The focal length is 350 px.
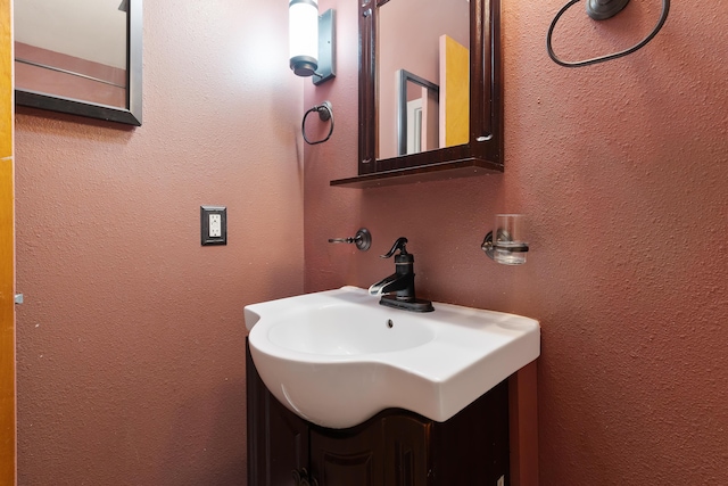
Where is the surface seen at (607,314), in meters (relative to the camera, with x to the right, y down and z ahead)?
(0.48, 0.14, 0.68)

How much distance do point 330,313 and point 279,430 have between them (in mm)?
303

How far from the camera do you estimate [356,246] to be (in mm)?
1136

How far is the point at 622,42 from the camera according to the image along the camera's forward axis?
66 cm

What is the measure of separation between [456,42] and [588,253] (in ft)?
1.92

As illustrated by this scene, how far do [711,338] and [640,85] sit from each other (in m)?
0.46

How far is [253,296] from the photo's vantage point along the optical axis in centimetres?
118

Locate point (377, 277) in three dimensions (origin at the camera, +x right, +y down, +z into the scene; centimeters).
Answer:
(4, 11, 109)

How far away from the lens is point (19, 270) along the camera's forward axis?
79 centimetres

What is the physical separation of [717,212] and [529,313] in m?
0.36

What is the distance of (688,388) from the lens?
0.60 meters

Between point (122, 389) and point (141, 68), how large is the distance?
85 cm

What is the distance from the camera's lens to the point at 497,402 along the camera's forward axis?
27.1 inches

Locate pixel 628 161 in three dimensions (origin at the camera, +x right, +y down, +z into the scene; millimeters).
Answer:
(496, -154, 652)

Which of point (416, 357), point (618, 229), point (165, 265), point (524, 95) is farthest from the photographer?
point (165, 265)

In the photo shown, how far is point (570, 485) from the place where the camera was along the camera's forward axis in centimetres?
72

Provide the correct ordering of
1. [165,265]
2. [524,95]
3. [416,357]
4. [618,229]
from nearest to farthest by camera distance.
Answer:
1. [416,357]
2. [618,229]
3. [524,95]
4. [165,265]

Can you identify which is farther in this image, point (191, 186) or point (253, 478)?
point (191, 186)

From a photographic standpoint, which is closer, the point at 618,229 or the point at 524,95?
the point at 618,229

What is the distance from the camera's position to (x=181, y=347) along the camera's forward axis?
1024 millimetres

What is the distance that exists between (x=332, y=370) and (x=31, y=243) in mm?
785

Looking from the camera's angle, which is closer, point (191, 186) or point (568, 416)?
point (568, 416)

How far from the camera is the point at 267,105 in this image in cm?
119
